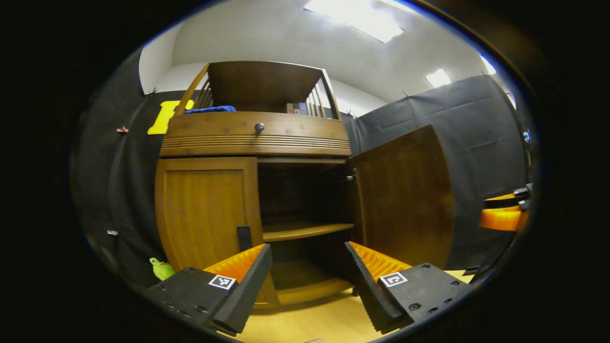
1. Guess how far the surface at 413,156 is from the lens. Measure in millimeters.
259
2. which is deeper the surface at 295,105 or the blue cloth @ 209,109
surface at 295,105
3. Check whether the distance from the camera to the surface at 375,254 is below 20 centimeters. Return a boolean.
true
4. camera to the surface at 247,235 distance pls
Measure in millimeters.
298
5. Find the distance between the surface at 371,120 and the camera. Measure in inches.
52.9
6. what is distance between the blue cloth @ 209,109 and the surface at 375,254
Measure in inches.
22.6
